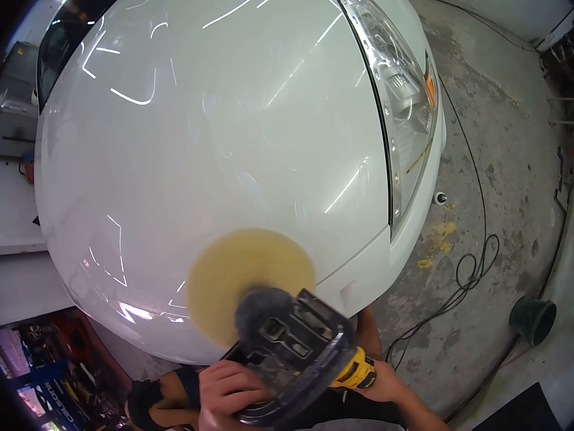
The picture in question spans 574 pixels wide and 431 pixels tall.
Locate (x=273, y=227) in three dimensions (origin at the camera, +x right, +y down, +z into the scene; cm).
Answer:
(-2.1, 1.9, 34.7)

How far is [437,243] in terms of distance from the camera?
954mm

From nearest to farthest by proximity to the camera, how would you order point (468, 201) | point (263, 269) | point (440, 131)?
point (263, 269) → point (440, 131) → point (468, 201)

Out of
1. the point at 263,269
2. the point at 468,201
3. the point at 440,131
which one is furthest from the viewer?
the point at 468,201

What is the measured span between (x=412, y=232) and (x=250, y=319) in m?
0.396

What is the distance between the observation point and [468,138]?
0.921 m

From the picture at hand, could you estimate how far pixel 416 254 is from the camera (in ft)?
3.217

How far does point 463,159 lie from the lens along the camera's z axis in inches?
36.39

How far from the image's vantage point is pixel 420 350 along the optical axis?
94.7 centimetres

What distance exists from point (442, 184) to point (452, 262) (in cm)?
43.6

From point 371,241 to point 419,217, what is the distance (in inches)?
5.89

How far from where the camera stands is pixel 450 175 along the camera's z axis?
948mm

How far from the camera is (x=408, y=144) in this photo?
1.327ft

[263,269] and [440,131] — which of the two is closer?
[263,269]

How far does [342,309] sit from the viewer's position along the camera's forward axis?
0.492 meters

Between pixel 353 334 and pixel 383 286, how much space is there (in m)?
0.358

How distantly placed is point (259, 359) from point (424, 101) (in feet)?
1.686

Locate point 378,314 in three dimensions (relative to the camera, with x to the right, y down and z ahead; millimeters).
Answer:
(474, 524, 1002)

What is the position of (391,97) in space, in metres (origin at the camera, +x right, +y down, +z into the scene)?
(0.174, -0.202, 0.306)

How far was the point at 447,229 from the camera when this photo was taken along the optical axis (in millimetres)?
949

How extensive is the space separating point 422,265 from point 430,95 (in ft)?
3.068
